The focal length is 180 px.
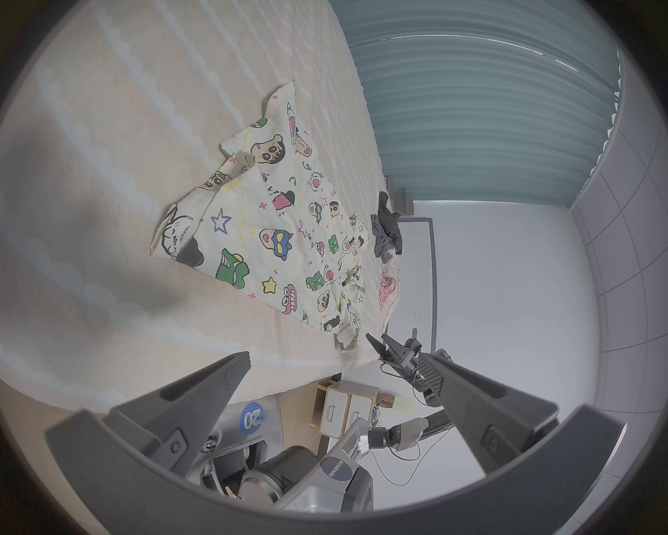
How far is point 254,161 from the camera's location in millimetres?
151

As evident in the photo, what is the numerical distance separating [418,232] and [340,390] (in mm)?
1665

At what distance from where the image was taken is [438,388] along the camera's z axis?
71 millimetres

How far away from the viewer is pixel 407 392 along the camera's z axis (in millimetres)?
1278

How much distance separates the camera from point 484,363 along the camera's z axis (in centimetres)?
118.0

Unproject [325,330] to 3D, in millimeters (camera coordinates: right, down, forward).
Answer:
(-20, 143, 395)

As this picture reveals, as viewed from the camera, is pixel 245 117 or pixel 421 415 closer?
pixel 245 117

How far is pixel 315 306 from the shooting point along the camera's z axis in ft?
1.118

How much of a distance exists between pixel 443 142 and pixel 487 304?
1536 mm

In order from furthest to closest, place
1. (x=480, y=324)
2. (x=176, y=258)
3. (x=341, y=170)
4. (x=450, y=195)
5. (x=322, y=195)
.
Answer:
(x=450, y=195)
(x=480, y=324)
(x=341, y=170)
(x=322, y=195)
(x=176, y=258)

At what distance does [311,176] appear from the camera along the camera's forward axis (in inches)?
12.37

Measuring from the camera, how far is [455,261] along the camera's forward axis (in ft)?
5.189

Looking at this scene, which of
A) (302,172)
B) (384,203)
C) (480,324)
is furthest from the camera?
(480,324)

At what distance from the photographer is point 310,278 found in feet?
1.003

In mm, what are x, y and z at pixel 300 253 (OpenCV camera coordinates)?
(-50, -21, 265)

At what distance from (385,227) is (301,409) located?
1.358 metres

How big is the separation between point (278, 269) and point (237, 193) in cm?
10.9

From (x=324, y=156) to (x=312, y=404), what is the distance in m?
1.543

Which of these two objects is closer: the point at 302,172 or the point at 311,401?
the point at 302,172

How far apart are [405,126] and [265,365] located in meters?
1.807

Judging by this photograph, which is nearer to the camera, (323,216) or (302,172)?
(302,172)

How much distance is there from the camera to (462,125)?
1.038 metres

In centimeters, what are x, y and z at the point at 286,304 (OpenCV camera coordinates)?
(-6.6, 5.3, 24.7)
